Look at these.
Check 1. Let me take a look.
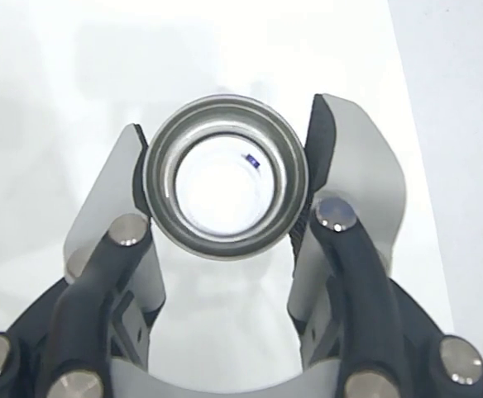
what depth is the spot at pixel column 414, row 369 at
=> 7 centimetres.
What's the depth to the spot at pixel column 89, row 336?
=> 7 centimetres.
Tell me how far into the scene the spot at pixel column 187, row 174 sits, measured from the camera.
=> 10 centimetres.
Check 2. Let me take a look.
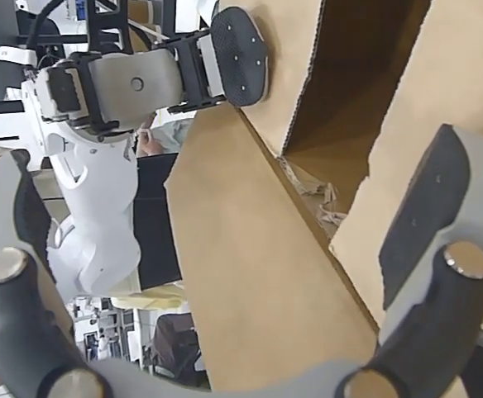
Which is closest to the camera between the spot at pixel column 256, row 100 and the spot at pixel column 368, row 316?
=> The spot at pixel column 368, row 316.
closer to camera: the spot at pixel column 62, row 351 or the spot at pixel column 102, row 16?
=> The spot at pixel column 62, row 351.
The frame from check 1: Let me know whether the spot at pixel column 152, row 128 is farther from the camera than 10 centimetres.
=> Yes.
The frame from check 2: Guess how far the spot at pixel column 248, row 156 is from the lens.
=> 24 centimetres.
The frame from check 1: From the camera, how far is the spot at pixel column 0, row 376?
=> 7 centimetres.
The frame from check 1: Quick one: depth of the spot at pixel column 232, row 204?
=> 10 centimetres.
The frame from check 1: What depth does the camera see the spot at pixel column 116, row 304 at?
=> 8 centimetres.
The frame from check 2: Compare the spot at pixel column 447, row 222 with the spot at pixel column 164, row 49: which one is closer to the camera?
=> The spot at pixel column 447, row 222.
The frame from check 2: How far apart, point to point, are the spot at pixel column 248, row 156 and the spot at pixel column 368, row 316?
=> 11 centimetres.
